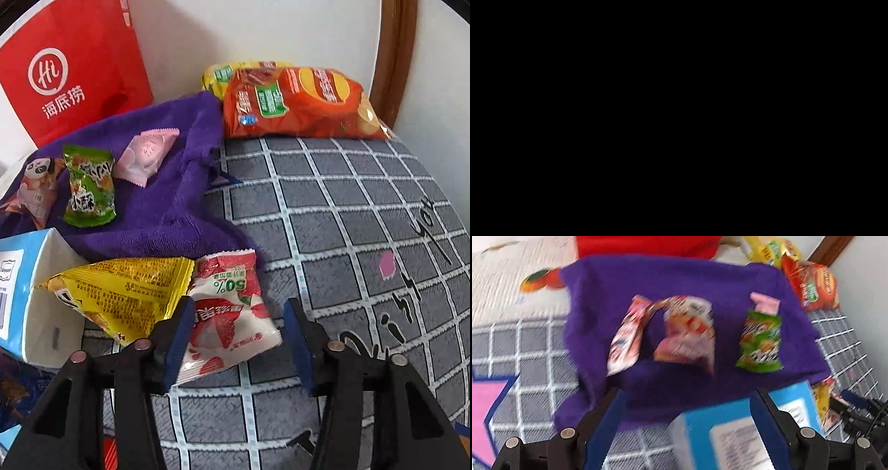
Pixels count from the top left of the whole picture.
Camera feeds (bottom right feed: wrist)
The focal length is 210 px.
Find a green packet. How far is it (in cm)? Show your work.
Location: (760, 337)
Edges: (758, 373), (766, 313)
Size in pixels = √((766 − 758)² + (373 − 313)²) = 61 px
True size ≈ 7.5 cm
Depth = focal length × true size / size in pixels = 210 × 7.5 / 61 = 25.8 cm
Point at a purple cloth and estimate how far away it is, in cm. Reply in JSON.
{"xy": [692, 279], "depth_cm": 30.0}
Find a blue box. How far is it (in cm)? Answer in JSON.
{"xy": [726, 450], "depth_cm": 14.8}
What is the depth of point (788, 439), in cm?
6.8
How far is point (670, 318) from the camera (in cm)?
21.5
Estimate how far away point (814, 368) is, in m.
0.271
